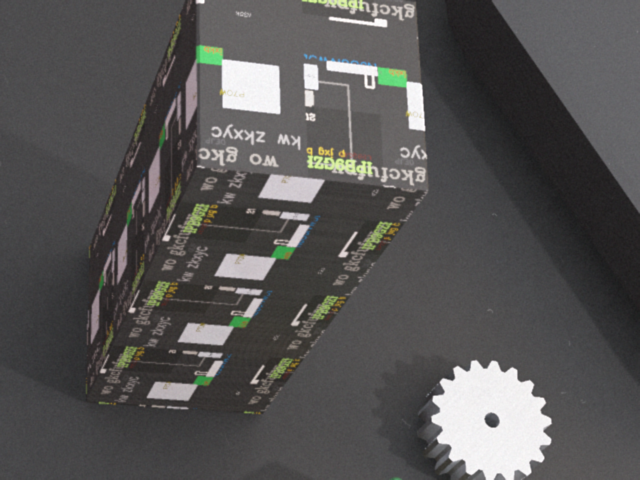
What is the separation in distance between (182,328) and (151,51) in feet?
0.598

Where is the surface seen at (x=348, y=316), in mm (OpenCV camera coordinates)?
(12, 32, 721)

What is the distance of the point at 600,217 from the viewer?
76.0 cm

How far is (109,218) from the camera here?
2.152 ft

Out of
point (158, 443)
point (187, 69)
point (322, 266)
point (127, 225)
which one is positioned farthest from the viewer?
point (158, 443)

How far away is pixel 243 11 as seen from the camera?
0.527m

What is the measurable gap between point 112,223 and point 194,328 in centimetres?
6.3

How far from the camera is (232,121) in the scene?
50.9 cm

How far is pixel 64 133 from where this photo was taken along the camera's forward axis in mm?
721

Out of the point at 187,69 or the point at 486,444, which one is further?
the point at 486,444

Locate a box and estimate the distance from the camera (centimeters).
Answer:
(253, 198), 52.0 centimeters

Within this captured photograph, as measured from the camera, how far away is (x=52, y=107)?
28.52 inches

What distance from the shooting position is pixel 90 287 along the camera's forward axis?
0.688m

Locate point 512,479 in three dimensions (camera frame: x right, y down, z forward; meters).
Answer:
(0.077, 0.095, 0.690)

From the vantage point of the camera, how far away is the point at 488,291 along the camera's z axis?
0.746 metres

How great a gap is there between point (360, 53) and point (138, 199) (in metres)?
0.107

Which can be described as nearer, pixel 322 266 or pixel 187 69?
pixel 187 69

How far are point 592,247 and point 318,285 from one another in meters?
0.227
